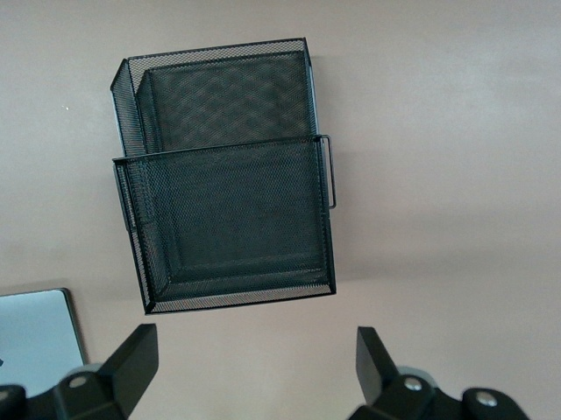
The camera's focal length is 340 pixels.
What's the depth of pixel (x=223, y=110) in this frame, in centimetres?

Estimated at 53.4cm.

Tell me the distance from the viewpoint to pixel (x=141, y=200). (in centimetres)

It's 44.6cm away.

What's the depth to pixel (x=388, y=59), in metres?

Around 0.522m.

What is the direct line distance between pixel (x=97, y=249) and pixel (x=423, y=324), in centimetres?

Around 58.5cm.

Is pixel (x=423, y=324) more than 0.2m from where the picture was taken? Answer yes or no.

Yes.

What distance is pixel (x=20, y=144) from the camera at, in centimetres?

54.0cm, roughly.

